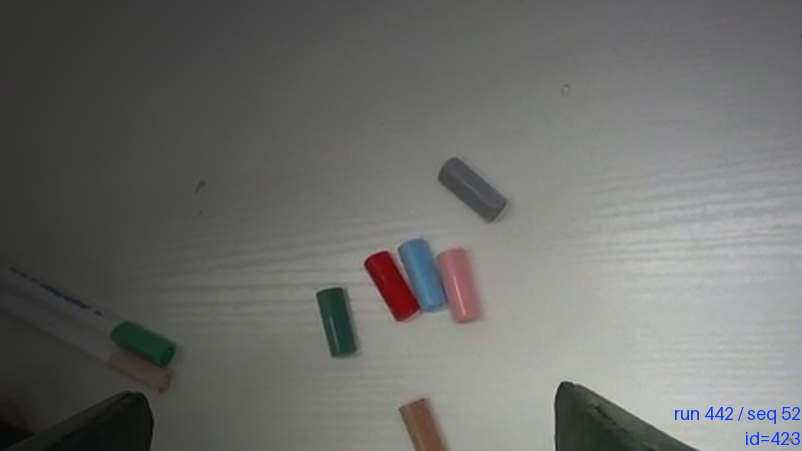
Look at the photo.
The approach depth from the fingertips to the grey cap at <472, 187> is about 0.15 meters.
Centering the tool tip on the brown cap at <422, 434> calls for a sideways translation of 0.03 meters right.
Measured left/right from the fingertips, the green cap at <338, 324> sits 0.01 meters left.
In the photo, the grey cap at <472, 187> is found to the right of the gripper.
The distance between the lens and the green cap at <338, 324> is 0.31 meters.
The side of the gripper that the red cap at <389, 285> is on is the right.
